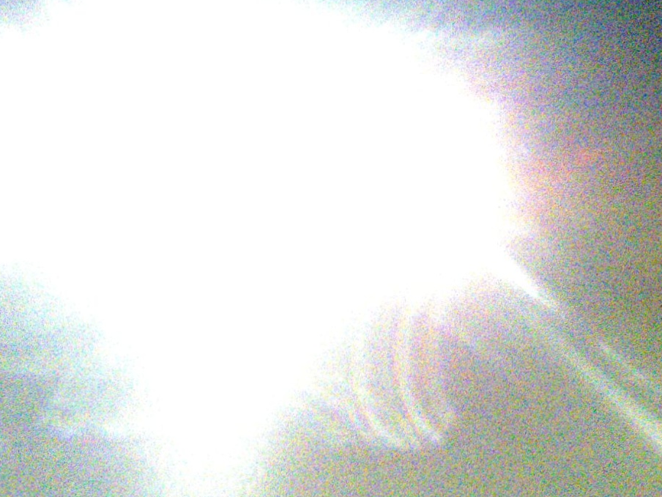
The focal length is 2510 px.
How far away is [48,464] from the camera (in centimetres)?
1181

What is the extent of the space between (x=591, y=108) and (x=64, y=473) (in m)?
51.1

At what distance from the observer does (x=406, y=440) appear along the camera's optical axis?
1280cm

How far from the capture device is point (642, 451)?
12182 millimetres

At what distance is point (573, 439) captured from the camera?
42.6ft

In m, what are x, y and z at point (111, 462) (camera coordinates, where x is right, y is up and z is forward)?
(-1.01, -0.98, 11.62)

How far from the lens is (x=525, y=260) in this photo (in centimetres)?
2785

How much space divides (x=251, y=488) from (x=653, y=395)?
17.4 feet

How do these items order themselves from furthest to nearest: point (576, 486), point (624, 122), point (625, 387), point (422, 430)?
point (624, 122)
point (625, 387)
point (422, 430)
point (576, 486)

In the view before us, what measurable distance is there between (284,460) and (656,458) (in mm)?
1822

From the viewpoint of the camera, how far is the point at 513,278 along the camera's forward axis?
27.5 meters

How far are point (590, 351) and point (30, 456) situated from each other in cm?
709

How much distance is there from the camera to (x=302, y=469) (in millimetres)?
11495

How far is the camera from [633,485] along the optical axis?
37.3ft

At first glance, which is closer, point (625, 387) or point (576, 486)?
point (576, 486)

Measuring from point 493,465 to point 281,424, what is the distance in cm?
187

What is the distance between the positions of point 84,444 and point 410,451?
1.61 meters

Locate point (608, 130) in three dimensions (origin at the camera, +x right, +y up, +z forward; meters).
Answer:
(6.79, 2.85, 61.09)

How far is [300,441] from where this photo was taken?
41.1 feet

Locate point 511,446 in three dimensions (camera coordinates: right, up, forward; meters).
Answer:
(0.88, -0.96, 12.25)

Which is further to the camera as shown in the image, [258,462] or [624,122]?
[624,122]

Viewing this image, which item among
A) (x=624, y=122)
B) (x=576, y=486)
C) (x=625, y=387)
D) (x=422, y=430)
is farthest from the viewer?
(x=624, y=122)

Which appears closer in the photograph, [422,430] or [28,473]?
[28,473]
